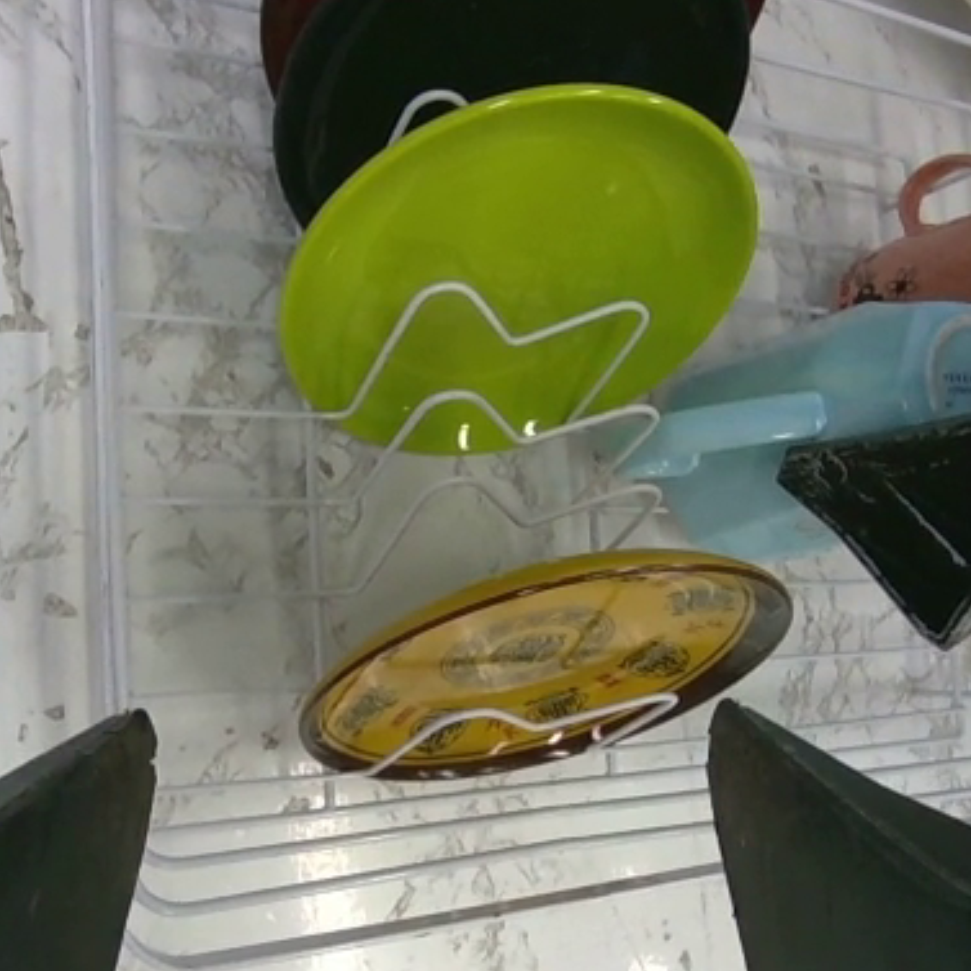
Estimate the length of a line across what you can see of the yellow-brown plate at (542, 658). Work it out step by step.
Actual size ≈ 14.5 cm
Edge pixels: (302, 737), (784, 588)
Apparent size = sqrt((784 - 302)^2 + (737 - 588)^2) = 505 px
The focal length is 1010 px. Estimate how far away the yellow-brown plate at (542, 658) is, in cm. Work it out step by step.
Distance = focal length * actual size / apparent size = 1010 * 14.5 / 505 = 29.0 cm
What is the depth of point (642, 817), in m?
0.410
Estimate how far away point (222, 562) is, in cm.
34.5
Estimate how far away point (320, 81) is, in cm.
28.3
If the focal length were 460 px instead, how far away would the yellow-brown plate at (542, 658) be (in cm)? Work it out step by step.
Distance = focal length * actual size / apparent size = 460 * 14.5 / 505 = 13.2 cm
